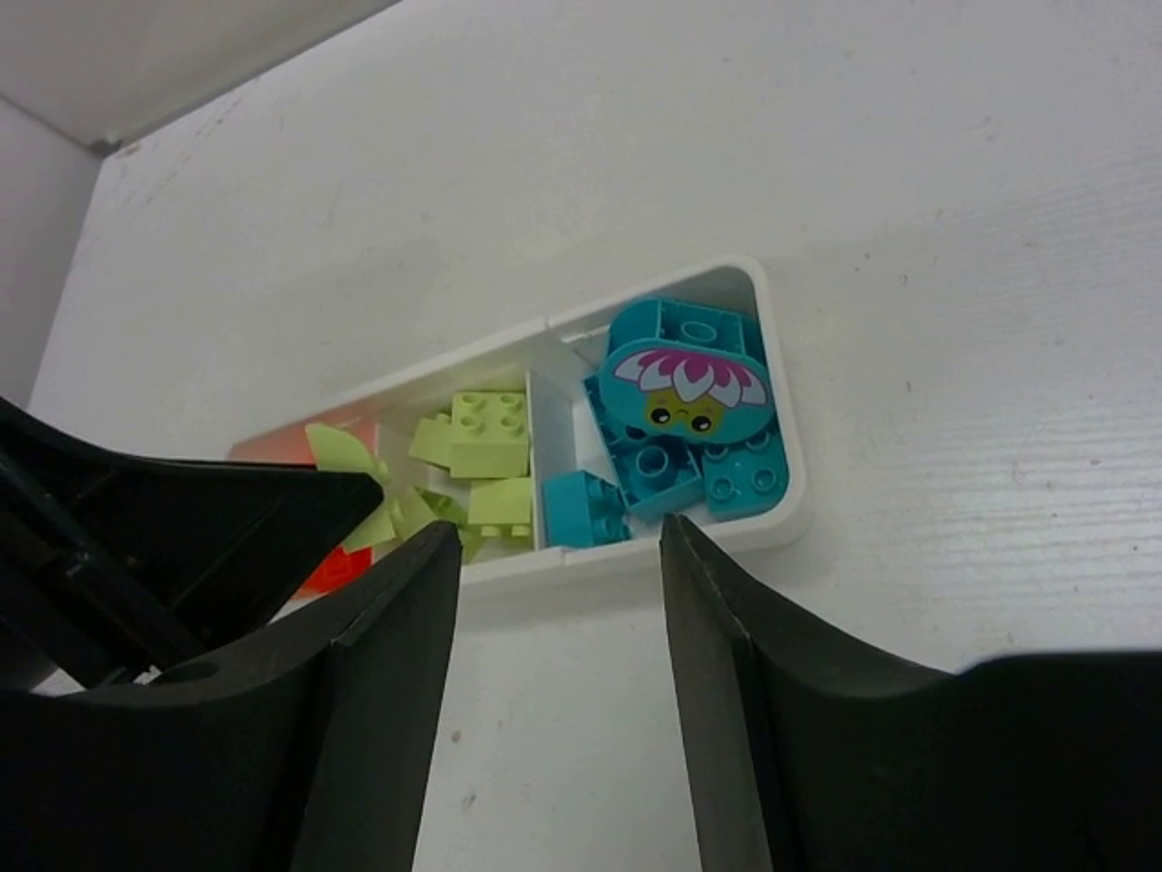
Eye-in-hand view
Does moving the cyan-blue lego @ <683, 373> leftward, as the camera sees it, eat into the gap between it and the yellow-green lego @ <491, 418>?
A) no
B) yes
B) yes
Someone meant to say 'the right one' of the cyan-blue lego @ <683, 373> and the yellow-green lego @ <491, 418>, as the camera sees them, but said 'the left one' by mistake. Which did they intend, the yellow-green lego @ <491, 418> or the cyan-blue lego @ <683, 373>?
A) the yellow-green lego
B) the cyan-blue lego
B) the cyan-blue lego
